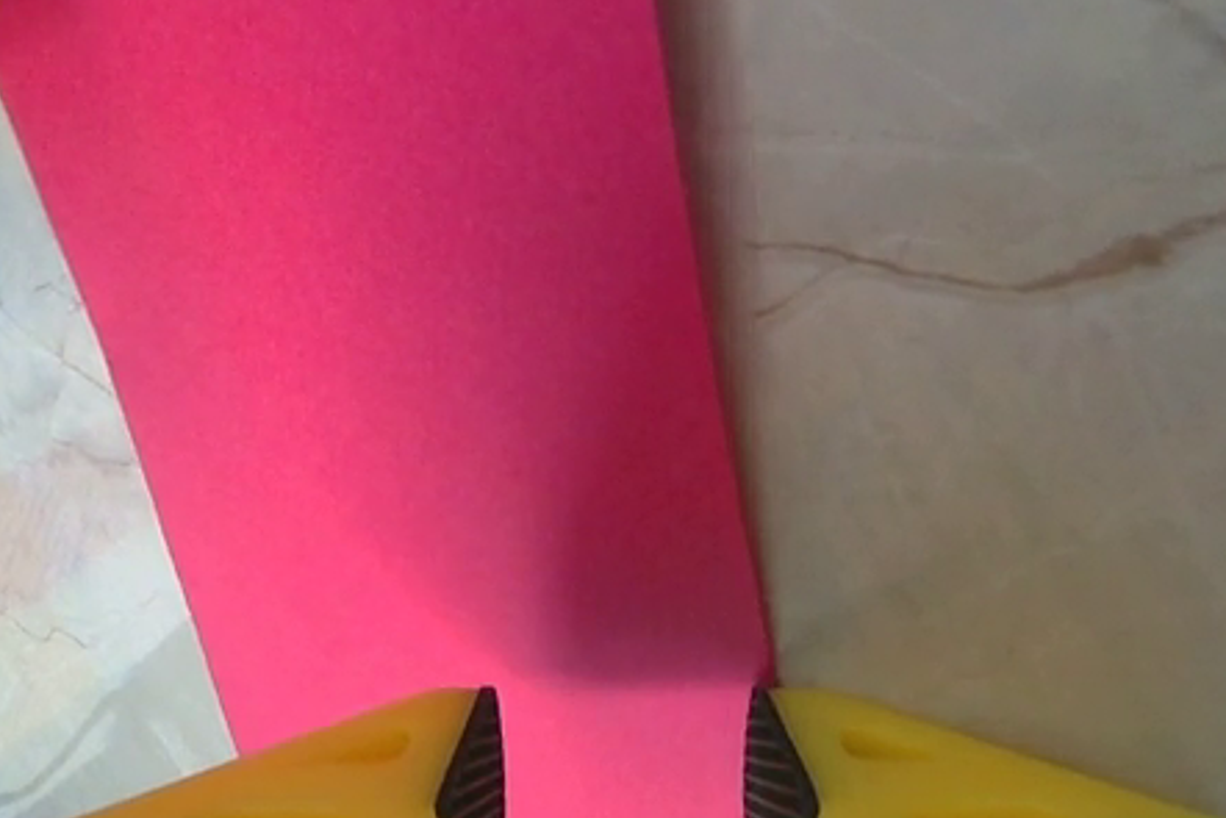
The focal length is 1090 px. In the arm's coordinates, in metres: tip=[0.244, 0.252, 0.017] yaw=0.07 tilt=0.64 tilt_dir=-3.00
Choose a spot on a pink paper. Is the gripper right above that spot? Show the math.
Pink paper: at (320, 42)
Spot straight below the gripper: (667, 693)
Offset right in the image ~ -0.034 m
Offset up in the image ~ 0.054 m
Image right, in the arm's axes = (cos(yaw), sin(yaw)) = (cos(0.07), sin(0.07)) = (0.998, 0.070)
Image up, in the arm's axes = (-sin(yaw), cos(yaw)) = (-0.070, 0.998)
Move = offset right * image right + offset up * image up = -0.034 * (0.998, 0.070) + 0.054 * (-0.070, 0.998) = (-0.038, 0.052) m
Goal = tip + move = (0.244, 0.252) + (-0.038, 0.052) = (0.206, 0.304) m
Distance to move = sqrt((-0.038)**2 + 0.052**2) = 0.064 m
Lined up (within 0.02 m)? 0.064 >= 0.02, so no
